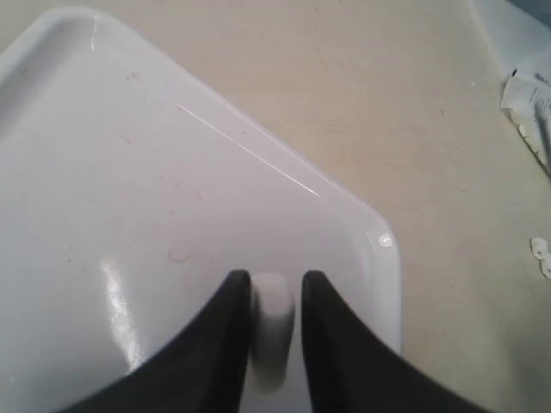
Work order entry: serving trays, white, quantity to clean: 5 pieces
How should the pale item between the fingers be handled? Grip it gently and keep it steady.
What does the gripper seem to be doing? Holding a small object over a surface, perhaps to place it.
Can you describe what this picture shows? Two dark gripper fingers hold a blurry whitish object over a shiny white tray with rounded corners, which sits on a beige surface.
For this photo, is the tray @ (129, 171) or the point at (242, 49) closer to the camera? The nearer one is the tray @ (129, 171).
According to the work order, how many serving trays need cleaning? 5 pieces
